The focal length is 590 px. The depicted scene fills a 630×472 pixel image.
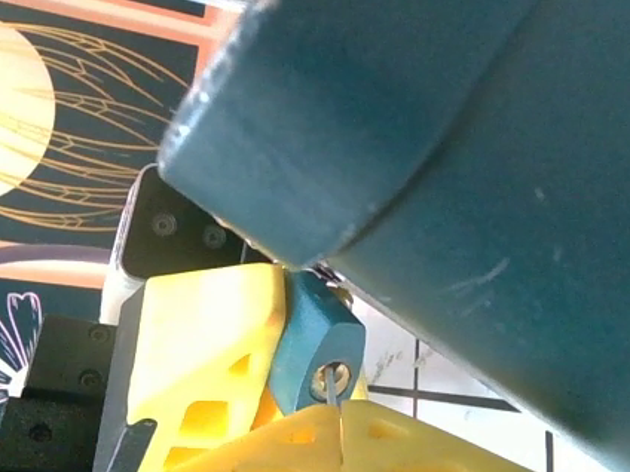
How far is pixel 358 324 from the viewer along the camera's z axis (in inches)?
4.43

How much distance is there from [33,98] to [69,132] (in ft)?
0.200

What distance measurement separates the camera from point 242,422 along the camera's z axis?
0.122m

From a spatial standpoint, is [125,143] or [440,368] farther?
[125,143]

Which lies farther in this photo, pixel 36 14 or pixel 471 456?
pixel 36 14

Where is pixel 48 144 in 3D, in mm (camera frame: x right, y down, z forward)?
(-332, -114, 733)

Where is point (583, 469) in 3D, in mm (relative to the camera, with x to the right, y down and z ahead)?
(82, 71, 178)

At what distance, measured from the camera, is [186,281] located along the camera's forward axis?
13.2cm

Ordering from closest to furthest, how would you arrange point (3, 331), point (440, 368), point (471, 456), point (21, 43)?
1. point (471, 456)
2. point (440, 368)
3. point (3, 331)
4. point (21, 43)

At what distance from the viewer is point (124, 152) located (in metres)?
0.757

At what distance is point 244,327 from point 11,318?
26.11 inches

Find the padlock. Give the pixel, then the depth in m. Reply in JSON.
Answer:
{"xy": [312, 337], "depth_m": 0.111}

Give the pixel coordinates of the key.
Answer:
[333,395]

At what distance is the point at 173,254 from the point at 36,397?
0.198 ft

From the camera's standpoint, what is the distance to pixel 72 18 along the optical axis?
0.769m

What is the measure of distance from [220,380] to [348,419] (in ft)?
0.134

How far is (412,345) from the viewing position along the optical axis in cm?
30.0

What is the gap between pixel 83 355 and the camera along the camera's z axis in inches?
6.76

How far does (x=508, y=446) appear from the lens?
0.214 metres
